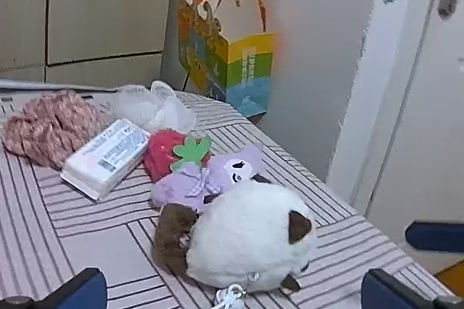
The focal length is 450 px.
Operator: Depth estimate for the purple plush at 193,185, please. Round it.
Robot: 35 cm
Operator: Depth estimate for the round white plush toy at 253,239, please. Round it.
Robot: 27 cm
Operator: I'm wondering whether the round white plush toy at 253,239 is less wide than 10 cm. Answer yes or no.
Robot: yes
